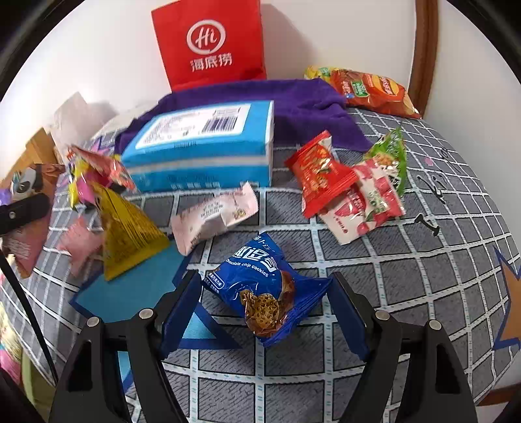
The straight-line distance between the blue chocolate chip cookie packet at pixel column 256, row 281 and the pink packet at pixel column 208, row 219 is 60 millimetres.
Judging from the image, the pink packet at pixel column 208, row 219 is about 74 millimetres long.
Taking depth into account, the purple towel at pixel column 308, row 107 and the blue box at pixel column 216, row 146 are 204 millimetres apart.
